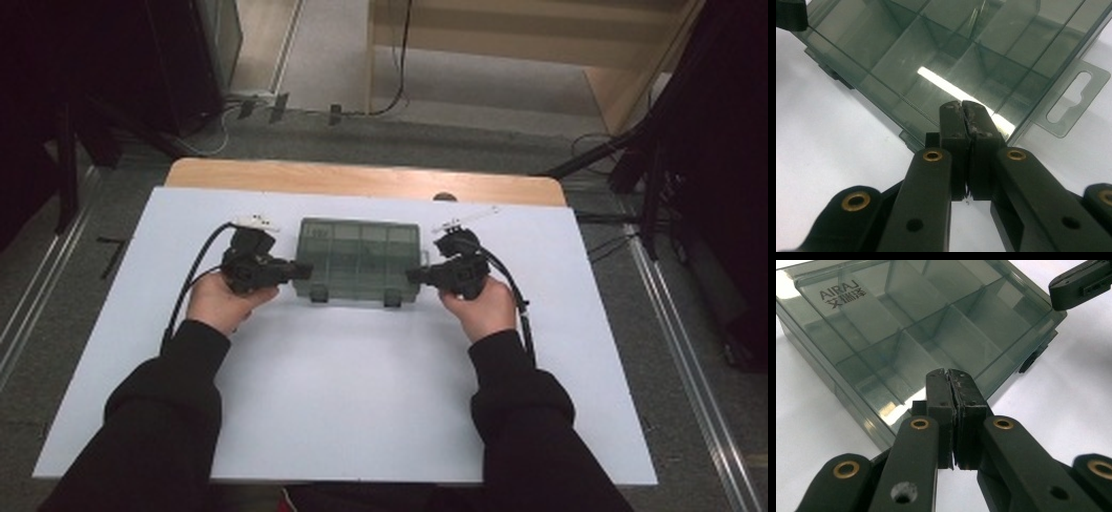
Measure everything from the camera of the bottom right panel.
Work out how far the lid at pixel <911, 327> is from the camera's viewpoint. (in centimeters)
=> 14.8 centimeters.
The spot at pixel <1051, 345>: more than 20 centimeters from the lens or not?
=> Yep.
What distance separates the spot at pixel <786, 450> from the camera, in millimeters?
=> 121 millimeters.
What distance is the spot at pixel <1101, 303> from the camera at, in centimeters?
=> 35.9 centimeters.
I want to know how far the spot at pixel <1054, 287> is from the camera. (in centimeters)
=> 19.1 centimeters.
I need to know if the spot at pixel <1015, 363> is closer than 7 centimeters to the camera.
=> Nope.
